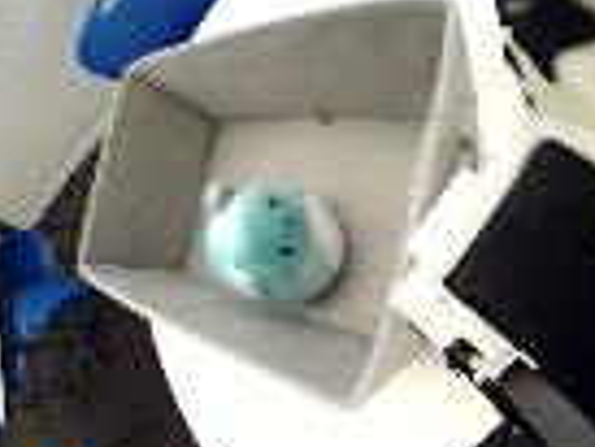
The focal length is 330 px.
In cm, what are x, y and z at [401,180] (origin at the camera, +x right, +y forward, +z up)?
(9.5, 30.0, 4.3)

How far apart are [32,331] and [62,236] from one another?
2452 millimetres

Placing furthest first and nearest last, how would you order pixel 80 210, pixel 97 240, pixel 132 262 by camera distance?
pixel 80 210
pixel 132 262
pixel 97 240

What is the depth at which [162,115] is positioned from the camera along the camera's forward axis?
0.377 metres

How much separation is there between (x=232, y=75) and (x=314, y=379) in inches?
11.00

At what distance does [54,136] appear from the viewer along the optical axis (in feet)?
7.551

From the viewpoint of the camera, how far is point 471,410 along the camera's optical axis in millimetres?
228

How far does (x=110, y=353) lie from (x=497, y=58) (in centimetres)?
244.9

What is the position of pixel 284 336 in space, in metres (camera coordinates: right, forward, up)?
(-0.010, 0.236, -0.084)

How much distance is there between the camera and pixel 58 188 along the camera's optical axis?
2.972m

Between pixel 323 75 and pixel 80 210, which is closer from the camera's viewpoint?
pixel 323 75

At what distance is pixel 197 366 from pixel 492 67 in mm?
496

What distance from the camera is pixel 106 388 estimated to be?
192.6cm

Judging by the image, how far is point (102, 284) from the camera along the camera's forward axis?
0.909 ft

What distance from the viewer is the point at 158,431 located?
5.145ft

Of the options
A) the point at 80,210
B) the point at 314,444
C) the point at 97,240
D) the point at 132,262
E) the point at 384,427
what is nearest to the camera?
the point at 384,427

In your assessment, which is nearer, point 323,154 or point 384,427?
point 384,427

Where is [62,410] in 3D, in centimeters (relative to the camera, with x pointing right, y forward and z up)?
(-232.2, 234.3, -163.2)

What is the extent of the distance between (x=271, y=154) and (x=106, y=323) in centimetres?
221.1

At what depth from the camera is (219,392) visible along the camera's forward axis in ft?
1.238

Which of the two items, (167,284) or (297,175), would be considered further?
(297,175)

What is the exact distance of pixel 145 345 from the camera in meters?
1.742

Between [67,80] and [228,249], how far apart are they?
2.450m
